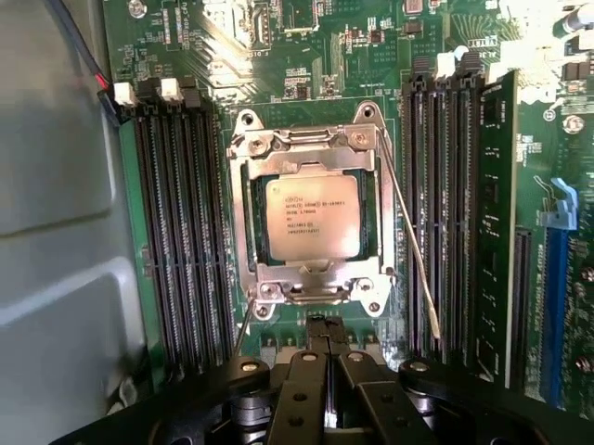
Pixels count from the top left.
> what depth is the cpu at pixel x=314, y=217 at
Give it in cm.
Its depth is about 16.9 cm.
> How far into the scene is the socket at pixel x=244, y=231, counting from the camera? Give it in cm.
17.6 cm or so.
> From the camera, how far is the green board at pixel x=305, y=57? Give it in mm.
I'd estimate 166 mm.
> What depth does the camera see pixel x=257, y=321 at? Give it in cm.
Depth: 18.7 cm.
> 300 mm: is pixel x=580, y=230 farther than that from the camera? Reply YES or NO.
NO.
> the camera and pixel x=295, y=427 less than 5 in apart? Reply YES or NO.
YES.
